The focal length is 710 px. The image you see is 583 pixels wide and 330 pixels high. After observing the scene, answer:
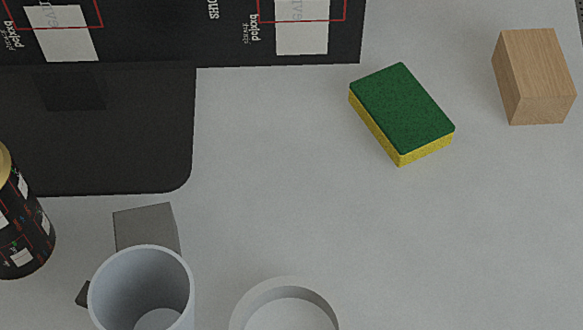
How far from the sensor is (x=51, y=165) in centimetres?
64.5

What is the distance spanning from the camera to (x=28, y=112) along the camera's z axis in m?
0.68

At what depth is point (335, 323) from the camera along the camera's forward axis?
56.0 centimetres

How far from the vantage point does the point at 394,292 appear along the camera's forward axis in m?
0.58

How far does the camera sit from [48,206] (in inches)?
24.92

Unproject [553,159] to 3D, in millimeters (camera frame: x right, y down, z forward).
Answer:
(241, -5, 656)

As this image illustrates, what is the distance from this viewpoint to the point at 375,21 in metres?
0.76

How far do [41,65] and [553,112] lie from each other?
0.46 m

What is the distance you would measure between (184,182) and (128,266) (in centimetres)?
13.5

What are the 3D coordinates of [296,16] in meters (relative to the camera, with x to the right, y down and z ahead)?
(0.004, -0.119, 0.573)

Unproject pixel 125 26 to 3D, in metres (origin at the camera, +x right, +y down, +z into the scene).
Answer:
(-0.133, -0.111, 0.576)

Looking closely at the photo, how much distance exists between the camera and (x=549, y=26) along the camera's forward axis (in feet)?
2.46

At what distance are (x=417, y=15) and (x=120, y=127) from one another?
332 millimetres

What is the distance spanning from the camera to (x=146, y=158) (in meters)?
0.65

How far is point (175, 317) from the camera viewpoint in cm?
57.0

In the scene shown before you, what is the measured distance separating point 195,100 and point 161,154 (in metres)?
0.07
